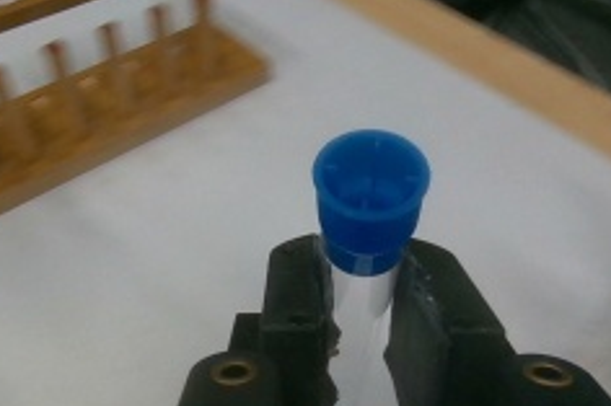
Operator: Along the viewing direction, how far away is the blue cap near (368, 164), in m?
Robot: About 0.071 metres from the camera.
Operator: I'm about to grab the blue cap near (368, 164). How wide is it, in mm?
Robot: I'd put it at 12 millimetres.
